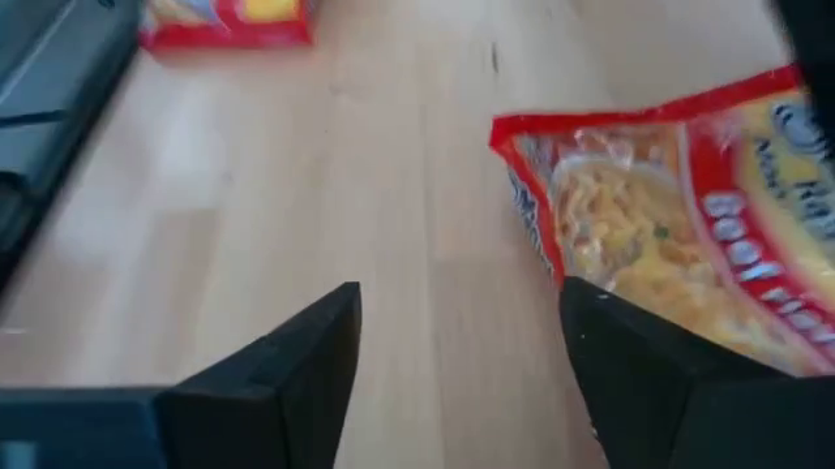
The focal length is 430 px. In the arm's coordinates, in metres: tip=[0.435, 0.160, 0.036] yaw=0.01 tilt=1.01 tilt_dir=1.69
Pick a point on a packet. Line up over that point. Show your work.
Packet: at (666, 223)
Where the gripper would land: (468, 360)
Gap right in the image ≈ 0.061 m
Gap up in the image ≈ 0.026 m
Image right, in the arm's axes = (cos(yaw), sin(yaw)) = (cos(0.01), sin(0.01)) = (1.000, 0.010)
Image up, in the arm's axes = (-sin(yaw), cos(yaw)) = (-0.010, 1.000)
Move = gap right × image right + gap up × image up = 0.061 × (1.000, 0.010) + 0.026 × (-0.010, 1.000) = (0.061, 0.027) m
Target = tip + move = (0.435, 0.160) + (0.061, 0.027) = (0.496, 0.187) m
Length of the move = √(0.061² + 0.027²) = 0.067 m
Lined up to begin with (within 0.02 m)? 0.067 ≥ 0.02, so no
